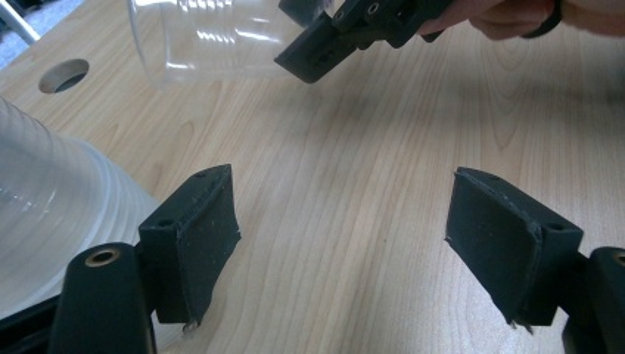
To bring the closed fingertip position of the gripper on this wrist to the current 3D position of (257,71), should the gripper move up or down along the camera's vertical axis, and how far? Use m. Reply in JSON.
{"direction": "up", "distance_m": 0.068}

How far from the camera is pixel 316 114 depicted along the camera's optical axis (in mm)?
239

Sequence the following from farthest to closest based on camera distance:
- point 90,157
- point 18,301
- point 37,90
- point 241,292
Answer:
1. point 37,90
2. point 241,292
3. point 90,157
4. point 18,301

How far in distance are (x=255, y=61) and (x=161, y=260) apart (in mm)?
139

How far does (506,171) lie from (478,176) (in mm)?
122

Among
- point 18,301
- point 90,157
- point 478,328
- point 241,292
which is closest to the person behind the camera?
point 18,301

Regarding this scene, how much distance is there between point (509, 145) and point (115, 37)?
383 mm

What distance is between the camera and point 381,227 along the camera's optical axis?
18.5cm

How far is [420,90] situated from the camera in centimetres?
23.8

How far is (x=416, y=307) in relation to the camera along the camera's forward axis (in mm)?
159

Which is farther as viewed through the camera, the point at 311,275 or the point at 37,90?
the point at 37,90

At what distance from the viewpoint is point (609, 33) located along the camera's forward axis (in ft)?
0.482

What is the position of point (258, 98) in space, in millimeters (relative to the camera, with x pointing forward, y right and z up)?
(257, -43, 64)

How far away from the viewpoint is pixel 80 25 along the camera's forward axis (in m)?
0.362

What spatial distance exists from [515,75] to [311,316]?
22.0cm

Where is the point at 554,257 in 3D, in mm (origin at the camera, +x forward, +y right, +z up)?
(68, 52, -17)

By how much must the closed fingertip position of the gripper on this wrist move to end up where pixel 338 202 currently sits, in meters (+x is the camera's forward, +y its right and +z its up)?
(0.083, 0.006, -0.008)

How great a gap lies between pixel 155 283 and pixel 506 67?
0.270 m

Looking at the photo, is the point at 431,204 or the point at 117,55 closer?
the point at 431,204

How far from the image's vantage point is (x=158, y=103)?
27.0cm

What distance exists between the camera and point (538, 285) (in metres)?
0.070

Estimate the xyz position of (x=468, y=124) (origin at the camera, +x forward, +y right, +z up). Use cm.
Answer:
(21.5, 10.5, 3.6)

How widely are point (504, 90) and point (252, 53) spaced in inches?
6.99

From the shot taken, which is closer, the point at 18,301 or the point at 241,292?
the point at 18,301

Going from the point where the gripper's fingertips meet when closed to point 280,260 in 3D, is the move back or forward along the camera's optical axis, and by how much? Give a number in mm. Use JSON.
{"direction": "forward", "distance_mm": 69}

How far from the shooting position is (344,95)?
0.246 m

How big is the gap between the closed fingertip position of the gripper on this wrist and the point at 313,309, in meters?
0.081
